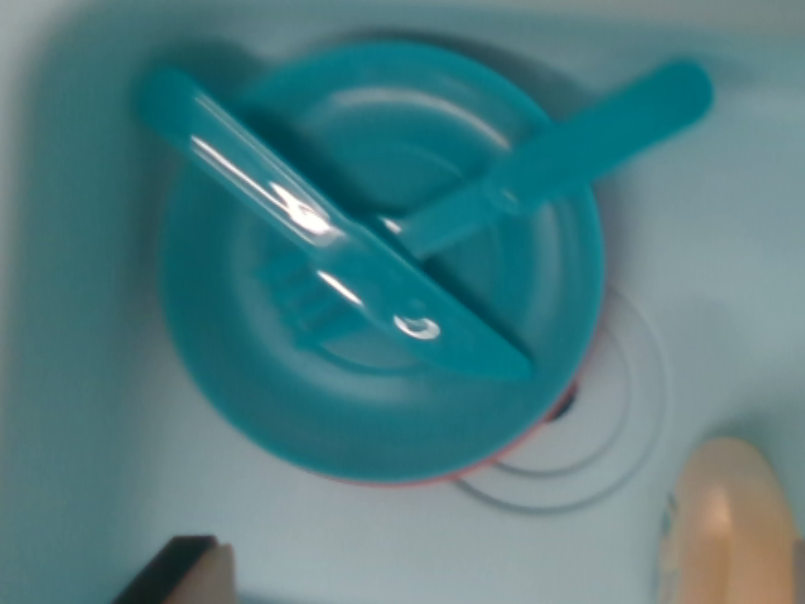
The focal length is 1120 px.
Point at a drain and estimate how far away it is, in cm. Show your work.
Location: (579, 457)
Opposite edges: (521, 508), (655, 340)
Size in the image = √((655 - 521)² + (508 - 340)²) = 215 px
Actual size ≈ 5.1 cm
Depth = focal length × actual size / size in the image = 1120 × 5.1 / 215 = 26.6 cm
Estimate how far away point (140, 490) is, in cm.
26.1
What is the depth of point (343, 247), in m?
0.246
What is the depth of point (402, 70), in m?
0.243
